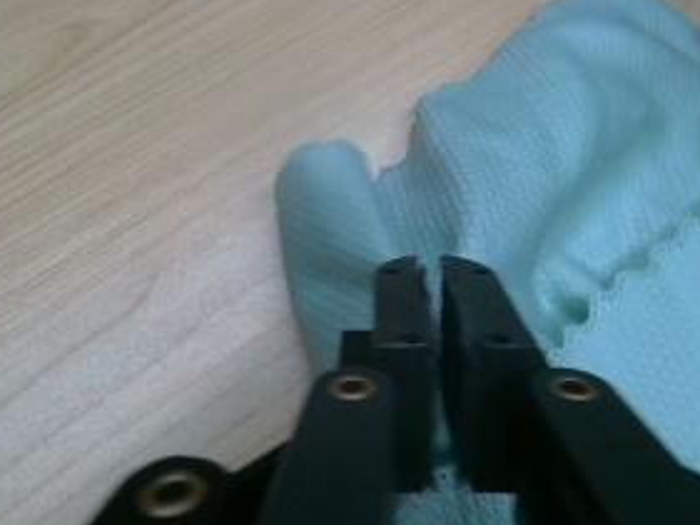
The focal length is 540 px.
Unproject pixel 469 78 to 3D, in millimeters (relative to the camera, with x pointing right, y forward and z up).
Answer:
(40, 181, 62)

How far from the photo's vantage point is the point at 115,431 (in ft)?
0.431

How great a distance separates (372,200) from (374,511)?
10.0 centimetres

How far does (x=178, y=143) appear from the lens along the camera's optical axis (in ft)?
0.548

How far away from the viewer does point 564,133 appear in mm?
161

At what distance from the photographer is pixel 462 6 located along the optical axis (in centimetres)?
20.1

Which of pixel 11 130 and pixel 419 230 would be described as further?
pixel 11 130

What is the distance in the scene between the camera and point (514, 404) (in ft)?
0.251

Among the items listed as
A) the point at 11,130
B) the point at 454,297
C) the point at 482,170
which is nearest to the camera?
the point at 454,297

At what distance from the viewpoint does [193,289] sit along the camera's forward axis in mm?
147

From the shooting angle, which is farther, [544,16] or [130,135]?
[544,16]

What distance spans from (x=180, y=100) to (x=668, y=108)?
0.527 ft

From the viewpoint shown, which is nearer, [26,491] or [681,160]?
[26,491]

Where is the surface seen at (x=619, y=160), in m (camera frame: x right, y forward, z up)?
(0.085, 0.168, 0.032)

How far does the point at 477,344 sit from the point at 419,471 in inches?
0.79

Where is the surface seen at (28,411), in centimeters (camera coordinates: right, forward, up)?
(-7.7, 13.2, -3.6)

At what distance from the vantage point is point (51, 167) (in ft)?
0.527

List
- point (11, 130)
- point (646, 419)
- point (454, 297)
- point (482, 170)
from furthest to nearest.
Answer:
point (11, 130)
point (482, 170)
point (646, 419)
point (454, 297)

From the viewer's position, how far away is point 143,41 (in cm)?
18.3

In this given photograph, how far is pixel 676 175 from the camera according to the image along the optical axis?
167 mm

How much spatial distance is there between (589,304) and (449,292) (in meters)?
0.060

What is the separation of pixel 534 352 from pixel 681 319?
0.080 m

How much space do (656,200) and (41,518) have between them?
18.5 centimetres
